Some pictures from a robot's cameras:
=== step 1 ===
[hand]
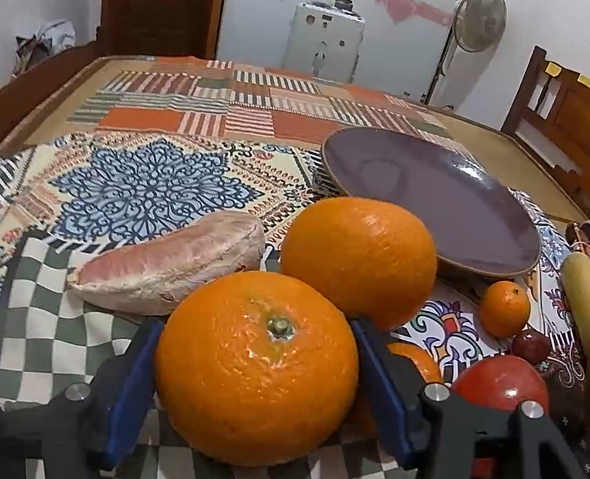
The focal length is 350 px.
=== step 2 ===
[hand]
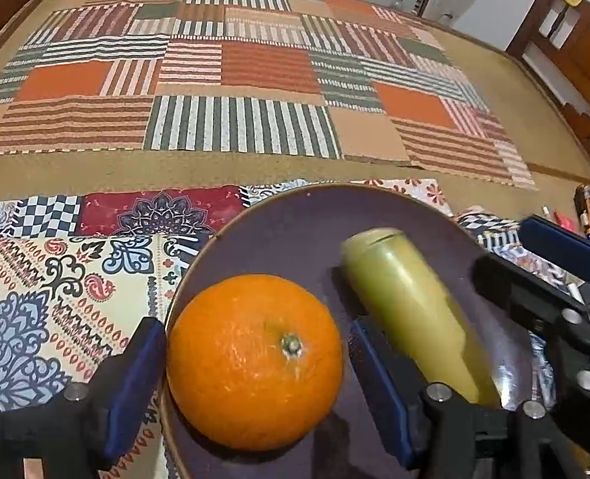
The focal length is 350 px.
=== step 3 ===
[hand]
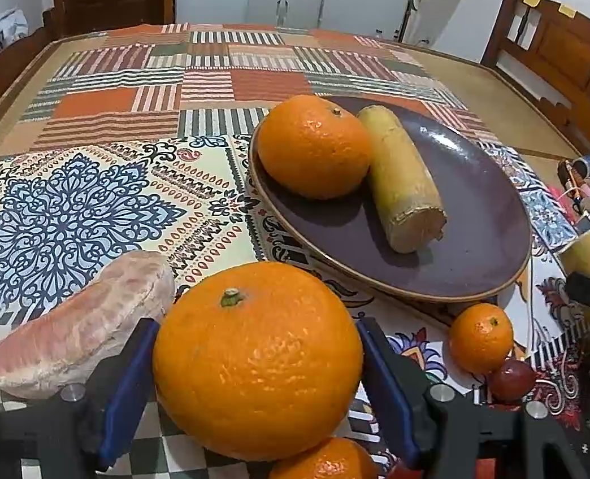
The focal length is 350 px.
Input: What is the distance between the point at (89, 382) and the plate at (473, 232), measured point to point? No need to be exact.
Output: 22 cm
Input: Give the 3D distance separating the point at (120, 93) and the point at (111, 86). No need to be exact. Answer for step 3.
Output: 6 cm
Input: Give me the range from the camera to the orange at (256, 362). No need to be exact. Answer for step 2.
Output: 10 cm
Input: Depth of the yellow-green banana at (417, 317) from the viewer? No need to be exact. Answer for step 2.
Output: 14 cm
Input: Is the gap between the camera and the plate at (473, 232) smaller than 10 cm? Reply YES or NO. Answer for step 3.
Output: NO
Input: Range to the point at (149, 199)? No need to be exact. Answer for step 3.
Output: 20 cm
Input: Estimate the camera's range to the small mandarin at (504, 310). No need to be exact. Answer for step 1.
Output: 17 cm
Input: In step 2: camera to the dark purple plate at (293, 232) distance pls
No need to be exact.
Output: 17 cm
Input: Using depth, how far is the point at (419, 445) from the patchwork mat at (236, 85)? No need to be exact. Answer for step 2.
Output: 59 cm
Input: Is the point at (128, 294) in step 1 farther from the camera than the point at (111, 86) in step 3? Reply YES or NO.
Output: NO
